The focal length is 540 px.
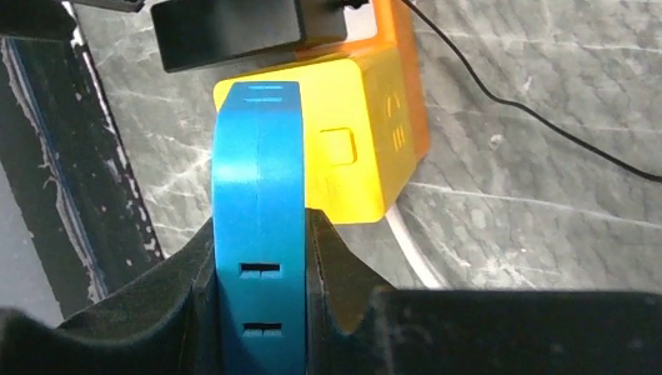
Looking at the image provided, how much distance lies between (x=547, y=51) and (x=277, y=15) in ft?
0.401

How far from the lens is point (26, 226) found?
39.8cm

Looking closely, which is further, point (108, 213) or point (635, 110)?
point (108, 213)

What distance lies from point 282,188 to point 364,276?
0.021 metres

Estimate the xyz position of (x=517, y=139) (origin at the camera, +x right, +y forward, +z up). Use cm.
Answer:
(8.6, 25.7, 2.3)

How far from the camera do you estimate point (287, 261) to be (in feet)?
0.320

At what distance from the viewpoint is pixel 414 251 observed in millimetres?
278

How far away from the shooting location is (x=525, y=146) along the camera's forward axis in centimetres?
25.7

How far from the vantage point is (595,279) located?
0.867 feet

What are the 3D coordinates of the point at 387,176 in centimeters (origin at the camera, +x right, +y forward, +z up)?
(2.0, 19.9, 0.4)

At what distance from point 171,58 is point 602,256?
0.214 metres

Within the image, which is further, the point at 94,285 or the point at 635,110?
the point at 94,285

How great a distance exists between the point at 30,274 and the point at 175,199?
0.538 feet

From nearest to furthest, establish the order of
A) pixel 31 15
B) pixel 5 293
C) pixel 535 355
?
pixel 535 355
pixel 31 15
pixel 5 293

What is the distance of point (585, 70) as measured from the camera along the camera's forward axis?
0.782 feet

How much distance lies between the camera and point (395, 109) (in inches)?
8.48

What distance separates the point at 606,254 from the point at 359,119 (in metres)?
0.148

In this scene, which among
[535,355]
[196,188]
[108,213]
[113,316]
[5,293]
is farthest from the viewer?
[5,293]

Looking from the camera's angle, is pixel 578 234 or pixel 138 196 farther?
pixel 138 196

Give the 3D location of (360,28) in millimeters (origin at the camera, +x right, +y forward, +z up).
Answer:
(13, 236, 70)

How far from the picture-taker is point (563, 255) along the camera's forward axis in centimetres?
26.6

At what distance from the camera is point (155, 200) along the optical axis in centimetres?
34.9

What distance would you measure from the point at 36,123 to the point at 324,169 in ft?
0.875
